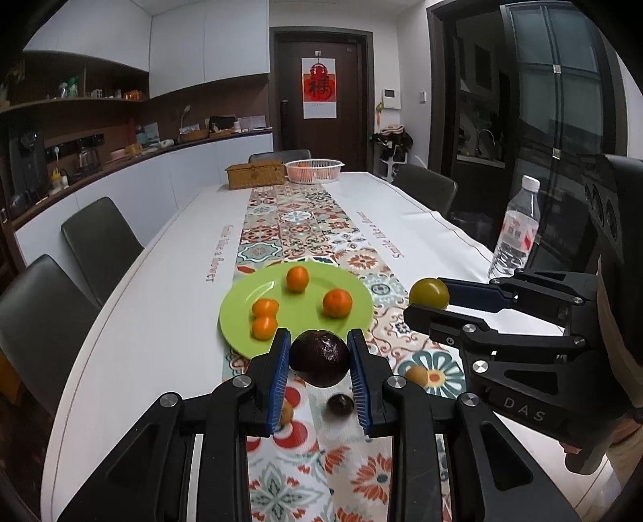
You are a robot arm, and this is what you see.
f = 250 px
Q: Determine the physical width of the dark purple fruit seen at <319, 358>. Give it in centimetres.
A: 2.9 centimetres.
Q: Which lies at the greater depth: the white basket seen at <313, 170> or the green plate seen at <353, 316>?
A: The white basket.
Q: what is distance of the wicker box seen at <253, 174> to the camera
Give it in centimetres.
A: 98.6 centimetres.
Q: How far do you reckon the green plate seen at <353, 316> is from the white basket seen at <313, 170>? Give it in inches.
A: 31.7 inches.
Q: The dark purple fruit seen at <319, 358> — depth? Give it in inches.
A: 4.1 inches.
